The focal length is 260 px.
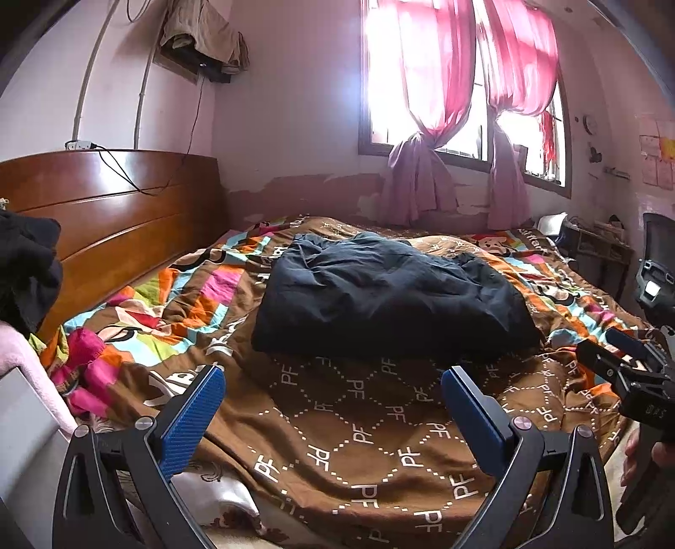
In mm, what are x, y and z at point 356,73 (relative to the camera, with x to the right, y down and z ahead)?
(149, -1362, 1185)

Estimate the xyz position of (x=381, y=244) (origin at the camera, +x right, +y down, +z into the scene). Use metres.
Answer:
(0.095, -0.097, 0.499)

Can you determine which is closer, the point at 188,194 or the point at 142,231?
the point at 142,231

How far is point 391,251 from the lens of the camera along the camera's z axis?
0.483m

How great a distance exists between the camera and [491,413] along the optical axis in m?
0.072

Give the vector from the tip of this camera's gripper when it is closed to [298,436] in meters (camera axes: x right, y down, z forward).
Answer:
(-0.040, 0.133, 0.144)

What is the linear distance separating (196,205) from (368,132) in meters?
1.075

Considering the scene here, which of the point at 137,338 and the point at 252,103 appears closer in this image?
the point at 137,338

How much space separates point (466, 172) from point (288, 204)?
1.171 metres

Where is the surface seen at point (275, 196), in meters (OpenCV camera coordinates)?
(-0.356, -0.610, 1.532)

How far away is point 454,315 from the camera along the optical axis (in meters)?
0.393

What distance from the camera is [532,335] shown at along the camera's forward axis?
0.419 metres

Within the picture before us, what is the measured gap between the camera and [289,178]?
148.6cm

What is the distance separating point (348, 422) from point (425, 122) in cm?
162.9

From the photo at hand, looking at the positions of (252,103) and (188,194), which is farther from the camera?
(252,103)

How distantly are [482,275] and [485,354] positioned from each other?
204 millimetres

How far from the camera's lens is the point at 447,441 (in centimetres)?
27.1

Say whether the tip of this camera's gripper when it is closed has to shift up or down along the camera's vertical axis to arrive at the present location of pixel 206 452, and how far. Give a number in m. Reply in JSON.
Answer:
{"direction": "down", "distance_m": 0.116}

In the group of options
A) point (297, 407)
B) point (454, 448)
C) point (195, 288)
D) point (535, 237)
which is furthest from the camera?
point (535, 237)

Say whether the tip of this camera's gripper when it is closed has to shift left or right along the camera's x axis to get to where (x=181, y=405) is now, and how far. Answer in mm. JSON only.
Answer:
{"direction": "left", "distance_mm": 55}

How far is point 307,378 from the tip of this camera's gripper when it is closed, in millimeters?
284

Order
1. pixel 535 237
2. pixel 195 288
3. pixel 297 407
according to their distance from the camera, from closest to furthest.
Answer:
1. pixel 297 407
2. pixel 195 288
3. pixel 535 237

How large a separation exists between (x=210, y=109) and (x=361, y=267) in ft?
5.278

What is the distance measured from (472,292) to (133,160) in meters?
1.136

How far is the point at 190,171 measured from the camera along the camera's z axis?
1084 millimetres

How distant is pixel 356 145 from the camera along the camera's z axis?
139.3cm

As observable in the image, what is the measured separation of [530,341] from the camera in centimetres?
41.7
